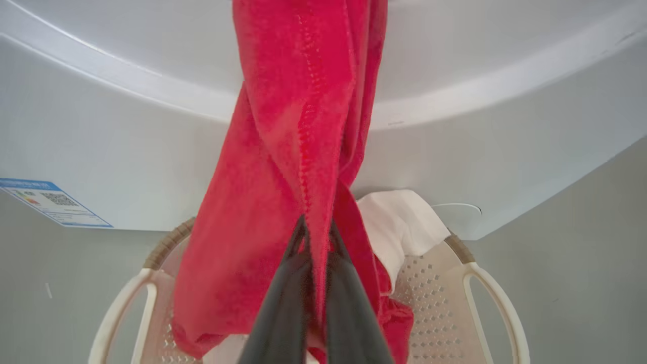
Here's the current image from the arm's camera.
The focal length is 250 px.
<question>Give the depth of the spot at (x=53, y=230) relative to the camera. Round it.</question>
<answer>13 inches or so.</answer>
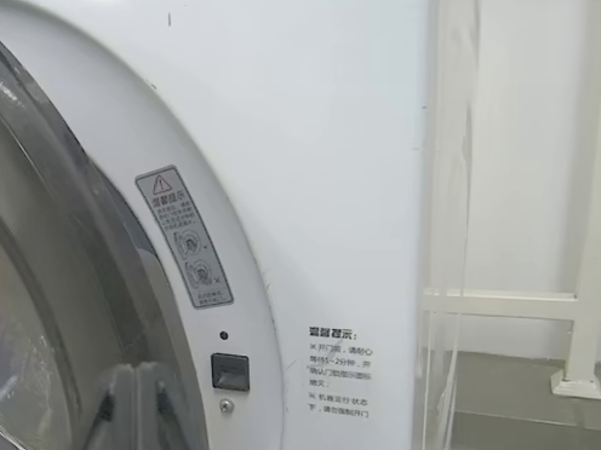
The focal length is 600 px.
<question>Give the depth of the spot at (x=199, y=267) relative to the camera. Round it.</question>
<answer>12 inches or so.</answer>
